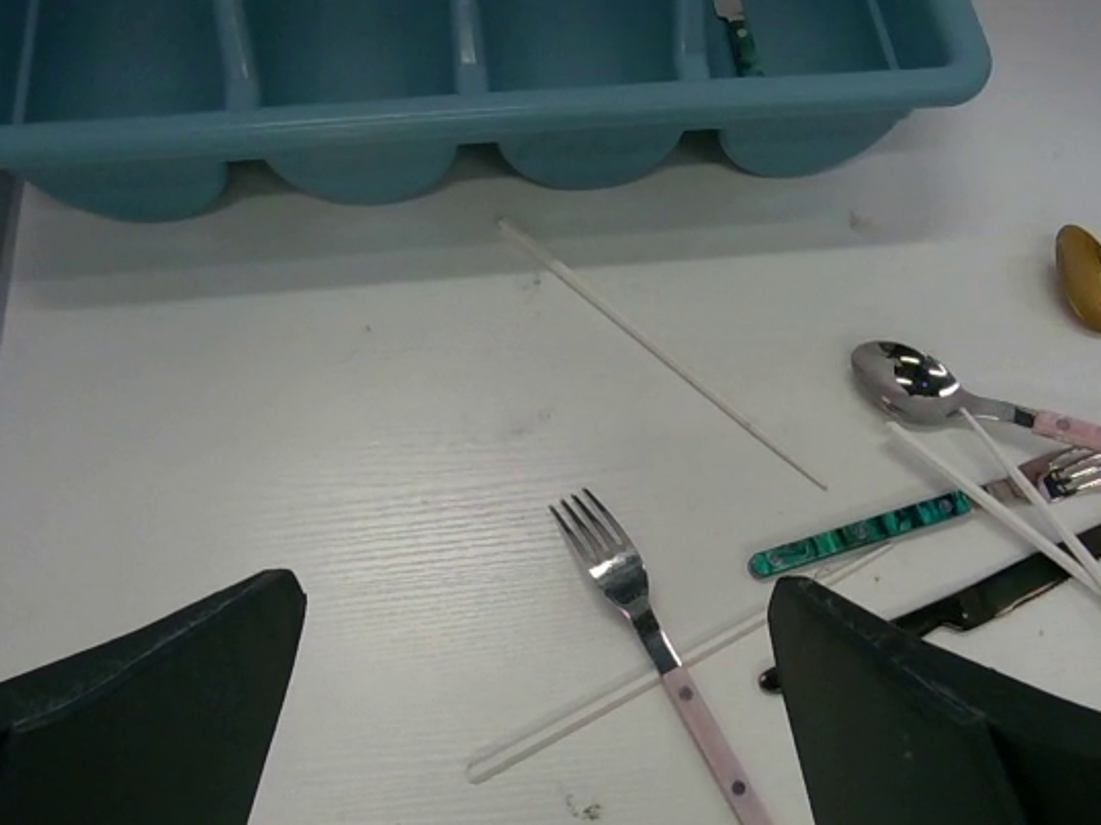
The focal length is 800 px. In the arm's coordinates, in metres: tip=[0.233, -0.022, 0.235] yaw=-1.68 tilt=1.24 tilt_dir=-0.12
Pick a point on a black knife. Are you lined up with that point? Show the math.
Black knife: pixel (985, 600)
Spot straight below the gripper: (532, 716)
Gap right in the picture ~ 0.218 m
Gap up in the picture ~ 0.055 m
Picture right, in the arm's axes = (cos(yaw), sin(yaw)) = (cos(-1.68), sin(-1.68)) = (-0.109, -0.994)
Picture up, in the arm's axes = (-sin(yaw), cos(yaw)) = (0.994, -0.109)
Move = gap right * picture right + gap up * picture up = 0.218 * (-0.109, -0.994) + 0.055 * (0.994, -0.109) = (0.031, -0.223) m
New position = tip + move = (0.233, -0.022) + (0.031, -0.223) = (0.264, -0.245) m
Distance to move = sqrt(0.031**2 + (-0.223)**2) = 0.225 m
Lined up (within 0.02 m)? 0.225 >= 0.02, so no
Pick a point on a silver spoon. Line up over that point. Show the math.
Silver spoon: pixel (903, 379)
Spot straight below the gripper: (532, 716)
Gap right in the picture ~ 0.185 m
Gap up in the picture ~ 0.165 m
Picture right, in the arm's axes = (cos(yaw), sin(yaw)) = (cos(-1.68), sin(-1.68)) = (-0.109, -0.994)
Picture up, in the arm's axes = (-sin(yaw), cos(yaw)) = (0.994, -0.109)
Move = gap right * picture right + gap up * picture up = 0.185 * (-0.109, -0.994) + 0.165 * (0.994, -0.109) = (0.144, -0.202) m
New position = tip + move = (0.233, -0.022) + (0.144, -0.202) = (0.377, -0.224) m
Distance to move = sqrt(0.144**2 + (-0.202)**2) = 0.248 m
Lined up to begin with (within 0.02 m)? 0.248 >= 0.02, so no
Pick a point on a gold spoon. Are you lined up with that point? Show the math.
Gold spoon: pixel (1097, 293)
Spot straight below the gripper: (532, 716)
Gap right in the picture ~ 0.301 m
Gap up in the picture ~ 0.220 m
Picture right, in the arm's axes = (cos(yaw), sin(yaw)) = (cos(-1.68), sin(-1.68)) = (-0.109, -0.994)
Picture up, in the arm's axes = (-sin(yaw), cos(yaw)) = (0.994, -0.109)
Move = gap right * picture right + gap up * picture up = 0.301 * (-0.109, -0.994) + 0.220 * (0.994, -0.109) = (0.186, -0.323) m
New position = tip + move = (0.233, -0.022) + (0.186, -0.323) = (0.419, -0.345) m
Distance to move = sqrt(0.186**2 + (-0.323)**2) = 0.373 m
Lined up (within 0.02 m)? 0.373 >= 0.02, so no
